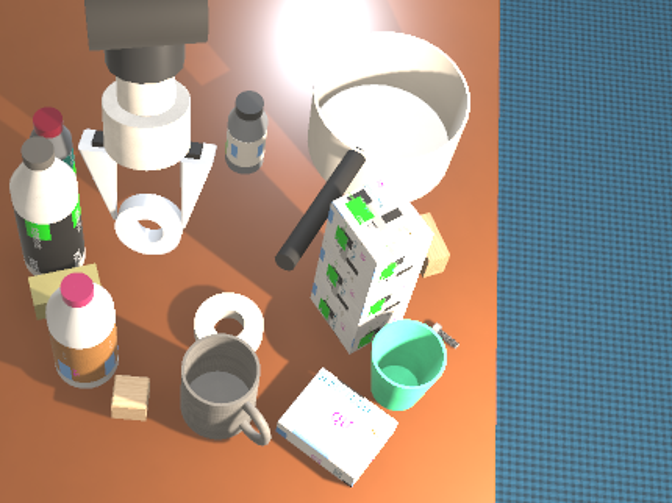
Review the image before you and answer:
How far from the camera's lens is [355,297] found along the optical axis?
4.036 feet

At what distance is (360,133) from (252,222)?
17.1 centimetres

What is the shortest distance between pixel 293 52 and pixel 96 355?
47.9 cm

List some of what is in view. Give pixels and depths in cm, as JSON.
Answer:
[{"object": "cube", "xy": [130, 397], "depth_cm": 123.4}, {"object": "mug", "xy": [222, 381], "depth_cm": 128.5}, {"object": "bottle", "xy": [83, 331], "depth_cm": 116.6}]

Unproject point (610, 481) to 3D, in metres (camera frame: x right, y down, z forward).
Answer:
(0.465, 0.391, 2.181)

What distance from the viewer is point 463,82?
4.553 feet

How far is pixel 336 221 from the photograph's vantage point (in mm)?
1182

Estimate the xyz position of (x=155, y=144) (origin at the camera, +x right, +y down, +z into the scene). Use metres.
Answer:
(-0.163, -0.097, 1.143)

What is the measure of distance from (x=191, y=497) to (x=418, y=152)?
1.557 ft

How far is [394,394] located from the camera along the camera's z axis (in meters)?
1.243

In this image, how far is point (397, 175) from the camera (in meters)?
1.356

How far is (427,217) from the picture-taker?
1.366m

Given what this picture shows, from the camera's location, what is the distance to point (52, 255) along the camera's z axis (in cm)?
127.1

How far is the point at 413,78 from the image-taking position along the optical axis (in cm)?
146.4
